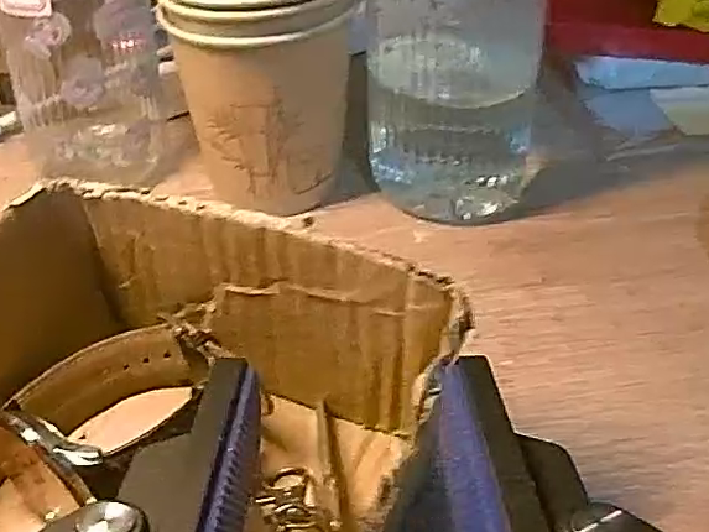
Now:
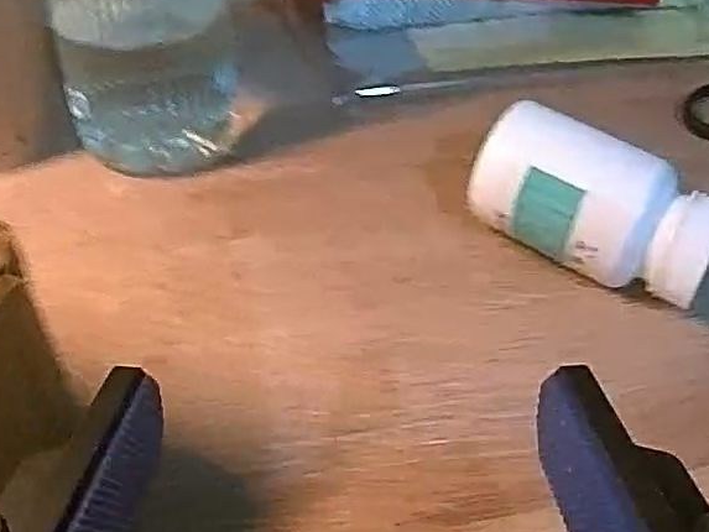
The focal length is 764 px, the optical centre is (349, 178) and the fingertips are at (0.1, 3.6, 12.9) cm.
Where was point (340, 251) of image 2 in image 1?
[639, 300]
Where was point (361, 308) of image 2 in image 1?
[668, 352]
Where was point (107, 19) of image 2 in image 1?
[434, 76]
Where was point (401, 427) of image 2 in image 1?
out of view
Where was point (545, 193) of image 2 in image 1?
out of view
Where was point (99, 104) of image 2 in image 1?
[402, 153]
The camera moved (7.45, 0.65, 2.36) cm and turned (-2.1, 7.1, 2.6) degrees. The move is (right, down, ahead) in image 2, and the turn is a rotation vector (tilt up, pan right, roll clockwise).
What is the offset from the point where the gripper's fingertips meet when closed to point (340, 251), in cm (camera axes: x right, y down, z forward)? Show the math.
In image 1: (639, 300)
Lens distortion: too large to triangulate
Depth by eye ≈ 24.4 cm
Right of the camera = (x - centre x) · depth / focal length = (340 - 349) · 24.4 / 764 = -0.3 cm
Down from the camera = (y - centre y) · depth / focal length = (251 - 178) · 24.4 / 764 = 2.3 cm
Offset = (right, down, depth) - fingertips = (-0.3, 2.3, 24.4) - (0.1, 3.6, 12.9) = (-0.4, -1.3, 11.5) cm
Between the fingers? no
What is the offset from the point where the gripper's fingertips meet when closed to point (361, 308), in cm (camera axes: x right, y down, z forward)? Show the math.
In image 1: (668, 352)
Lens distortion: too large to triangulate
Depth by eye ≈ 22.6 cm
Right of the camera = (x - centre x) · depth / focal length = (361 - 349) · 22.6 / 764 = 0.4 cm
Down from the camera = (y - centre y) · depth / focal length = (308 - 178) · 22.6 / 764 = 3.8 cm
Offset = (right, down, depth) - fingertips = (0.4, 3.8, 22.6) - (0.1, 3.6, 12.9) = (0.3, 0.2, 9.7) cm
Between the fingers? no
